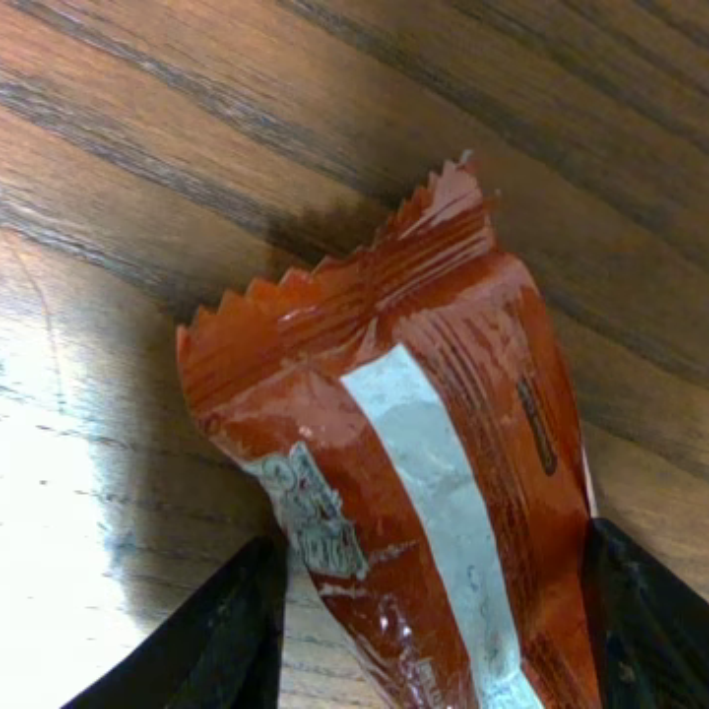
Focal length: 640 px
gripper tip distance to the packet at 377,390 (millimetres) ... 35
